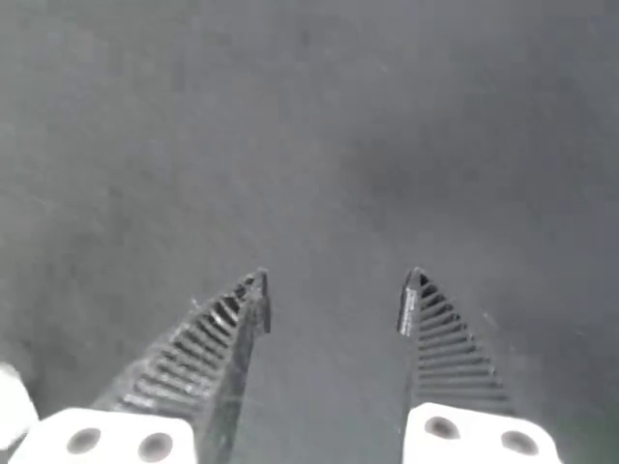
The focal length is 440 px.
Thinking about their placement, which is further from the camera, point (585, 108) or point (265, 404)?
point (265, 404)

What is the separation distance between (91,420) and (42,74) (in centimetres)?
15.7

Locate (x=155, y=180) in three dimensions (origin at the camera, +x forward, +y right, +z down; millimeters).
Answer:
(177, -60, -18)

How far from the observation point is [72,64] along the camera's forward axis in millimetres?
177

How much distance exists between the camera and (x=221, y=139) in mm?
173

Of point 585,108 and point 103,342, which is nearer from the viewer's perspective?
point 585,108

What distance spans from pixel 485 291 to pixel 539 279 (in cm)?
2.0

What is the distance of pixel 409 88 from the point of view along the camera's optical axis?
0.539 feet

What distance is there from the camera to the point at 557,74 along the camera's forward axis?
159mm

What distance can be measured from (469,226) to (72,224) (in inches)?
6.24

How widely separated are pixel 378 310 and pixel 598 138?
0.331ft

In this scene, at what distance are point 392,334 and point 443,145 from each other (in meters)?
0.075

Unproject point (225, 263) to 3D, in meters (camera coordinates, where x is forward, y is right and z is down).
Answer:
(0.175, -0.031, 0.015)

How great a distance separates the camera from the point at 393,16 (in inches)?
6.43

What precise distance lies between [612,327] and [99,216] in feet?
0.664

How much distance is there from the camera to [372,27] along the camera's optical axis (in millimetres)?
164

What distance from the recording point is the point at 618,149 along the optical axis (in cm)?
15.8

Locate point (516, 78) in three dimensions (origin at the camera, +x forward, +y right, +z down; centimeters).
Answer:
(16.0, 7.7, -5.3)

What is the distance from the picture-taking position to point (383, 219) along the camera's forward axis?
0.168m

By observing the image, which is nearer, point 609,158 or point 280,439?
point 609,158

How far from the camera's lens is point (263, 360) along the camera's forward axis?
0.177 meters
